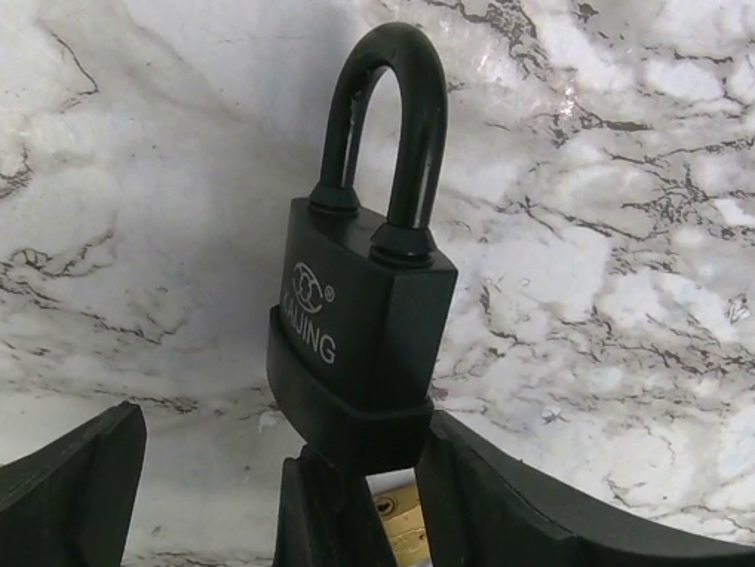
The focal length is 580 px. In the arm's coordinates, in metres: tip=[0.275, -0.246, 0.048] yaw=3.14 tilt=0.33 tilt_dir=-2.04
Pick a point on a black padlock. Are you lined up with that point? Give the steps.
Black padlock: pixel (358, 321)
Going straight down, the gripper lands at: (262, 344)
Gap right in the image ~ 0.013 m
Gap up in the image ~ 0.041 m
Image right, in the arm's axes = (cos(yaw), sin(yaw)) = (cos(3.14), sin(3.14)) = (-1.000, 0.002)
Image up, in the arm's axes = (-sin(yaw), cos(yaw)) = (-0.002, -1.000)
Move = gap right * image right + gap up * image up = 0.013 * (-1.000, 0.002) + 0.041 * (-0.002, -1.000) = (-0.013, -0.041) m
Goal = tip + move = (0.275, -0.246) + (-0.013, -0.041) = (0.262, -0.287) m
Length of the move = sqrt((-0.013)**2 + (-0.041)**2) = 0.043 m
Lined up (within 0.02 m)? 0.043 >= 0.02, so no
